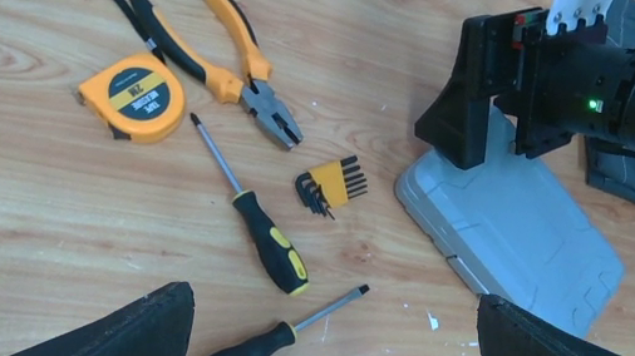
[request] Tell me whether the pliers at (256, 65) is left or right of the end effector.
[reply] left
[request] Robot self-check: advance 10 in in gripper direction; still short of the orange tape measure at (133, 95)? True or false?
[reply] false
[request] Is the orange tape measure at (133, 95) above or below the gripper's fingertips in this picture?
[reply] above
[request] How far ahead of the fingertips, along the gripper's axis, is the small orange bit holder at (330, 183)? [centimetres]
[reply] 20.4 cm
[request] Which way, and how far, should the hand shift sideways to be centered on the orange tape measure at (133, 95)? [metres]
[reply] left 0.145 m
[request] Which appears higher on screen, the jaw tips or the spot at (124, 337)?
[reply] the jaw tips
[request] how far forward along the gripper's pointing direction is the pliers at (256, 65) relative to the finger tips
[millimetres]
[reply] 263 mm
